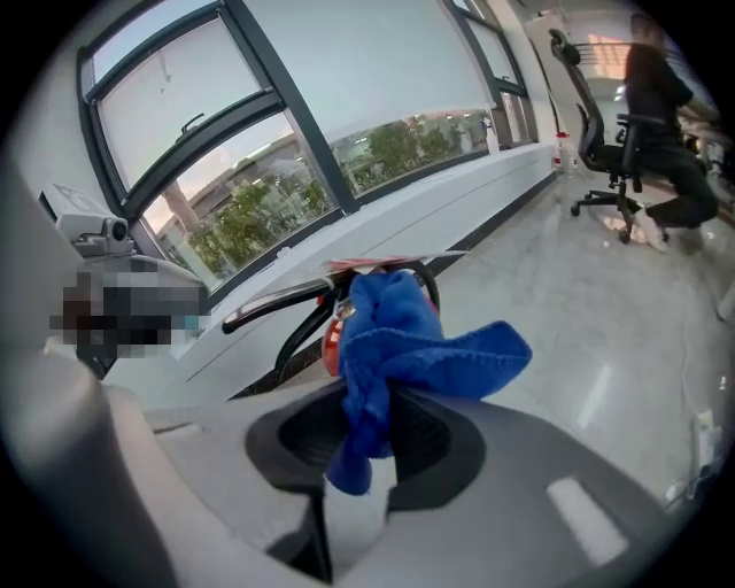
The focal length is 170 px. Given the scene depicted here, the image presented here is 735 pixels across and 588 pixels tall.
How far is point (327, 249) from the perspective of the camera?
21.57 inches

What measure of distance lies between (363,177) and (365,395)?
0.98 m

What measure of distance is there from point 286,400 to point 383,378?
5.3 centimetres

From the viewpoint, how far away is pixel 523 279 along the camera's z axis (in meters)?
0.56

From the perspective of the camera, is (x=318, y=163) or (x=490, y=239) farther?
(x=490, y=239)

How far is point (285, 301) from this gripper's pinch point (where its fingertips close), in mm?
72

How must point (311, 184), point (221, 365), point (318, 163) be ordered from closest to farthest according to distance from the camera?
point (221, 365)
point (318, 163)
point (311, 184)

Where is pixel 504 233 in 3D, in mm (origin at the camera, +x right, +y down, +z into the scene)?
(782, -350, 817)

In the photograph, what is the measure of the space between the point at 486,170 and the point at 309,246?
95.5cm

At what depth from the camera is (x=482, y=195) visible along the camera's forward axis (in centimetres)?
73.6

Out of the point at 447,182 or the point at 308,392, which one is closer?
the point at 308,392

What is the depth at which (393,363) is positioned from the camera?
0.307ft

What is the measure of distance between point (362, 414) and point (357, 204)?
2.747 feet

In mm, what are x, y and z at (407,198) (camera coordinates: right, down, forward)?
(149, -376, 616)

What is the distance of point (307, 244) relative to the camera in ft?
2.22

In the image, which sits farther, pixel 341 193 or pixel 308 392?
pixel 341 193

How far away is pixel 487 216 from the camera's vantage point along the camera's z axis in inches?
31.86

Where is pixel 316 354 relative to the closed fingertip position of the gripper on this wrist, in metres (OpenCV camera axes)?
(-0.215, 0.201, 0.590)

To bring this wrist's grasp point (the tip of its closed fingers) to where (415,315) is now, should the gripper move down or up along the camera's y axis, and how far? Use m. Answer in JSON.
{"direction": "up", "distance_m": 0.040}

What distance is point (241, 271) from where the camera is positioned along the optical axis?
0.70 m

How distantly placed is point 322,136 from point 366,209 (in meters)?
0.38

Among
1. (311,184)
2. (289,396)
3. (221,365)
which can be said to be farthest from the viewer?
(311,184)

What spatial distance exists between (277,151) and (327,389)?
956 mm

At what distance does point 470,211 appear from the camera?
74.0cm

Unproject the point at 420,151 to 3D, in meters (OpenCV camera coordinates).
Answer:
(0.317, -0.875, 0.854)

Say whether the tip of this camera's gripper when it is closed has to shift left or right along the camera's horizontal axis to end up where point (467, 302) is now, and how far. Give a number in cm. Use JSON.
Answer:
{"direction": "right", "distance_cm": 39.2}

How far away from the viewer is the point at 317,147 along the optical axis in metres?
0.58
